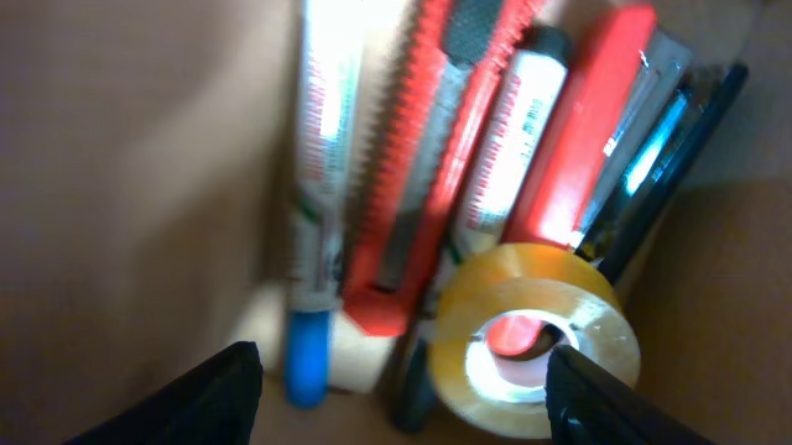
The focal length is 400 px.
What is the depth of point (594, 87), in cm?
10.5
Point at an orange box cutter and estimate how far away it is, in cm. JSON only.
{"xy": [559, 184], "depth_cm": 11.1}
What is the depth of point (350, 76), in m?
0.11
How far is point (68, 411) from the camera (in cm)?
16.5
